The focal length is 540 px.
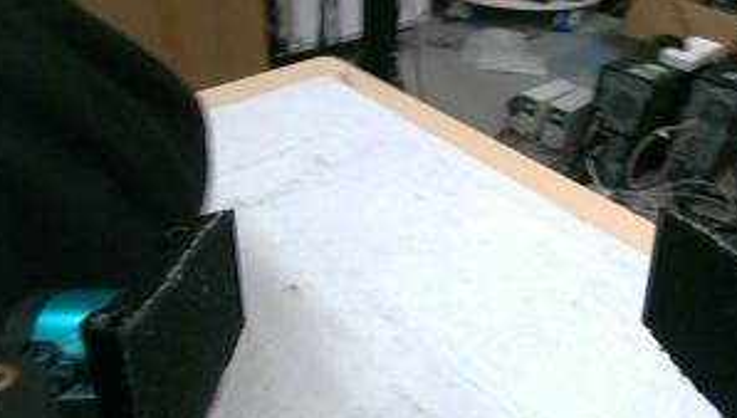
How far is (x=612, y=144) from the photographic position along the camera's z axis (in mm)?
1595

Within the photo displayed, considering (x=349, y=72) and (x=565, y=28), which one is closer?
(x=349, y=72)

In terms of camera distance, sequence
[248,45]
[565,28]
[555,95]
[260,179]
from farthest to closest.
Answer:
[565,28] > [248,45] > [555,95] > [260,179]

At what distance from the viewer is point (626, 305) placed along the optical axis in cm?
39.0

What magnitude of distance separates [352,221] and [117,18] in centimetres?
160.9

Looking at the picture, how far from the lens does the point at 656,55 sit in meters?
1.527

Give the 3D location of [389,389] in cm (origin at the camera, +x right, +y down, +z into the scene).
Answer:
(1.3, 11.3, 33.4)

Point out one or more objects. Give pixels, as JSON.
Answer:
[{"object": "cap", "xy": [13, 127]}]

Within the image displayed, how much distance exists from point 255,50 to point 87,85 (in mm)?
1961

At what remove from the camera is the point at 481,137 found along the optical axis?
0.604 m

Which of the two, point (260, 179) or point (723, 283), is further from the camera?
point (260, 179)

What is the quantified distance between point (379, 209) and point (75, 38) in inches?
11.66

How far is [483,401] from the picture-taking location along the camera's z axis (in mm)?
327

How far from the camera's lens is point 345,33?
2186 mm

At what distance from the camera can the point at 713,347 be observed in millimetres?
83

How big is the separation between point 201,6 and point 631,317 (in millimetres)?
1834

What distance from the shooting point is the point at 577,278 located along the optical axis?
16.22 inches

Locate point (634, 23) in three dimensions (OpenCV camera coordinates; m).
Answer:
(1.218, -0.849, 2.410)
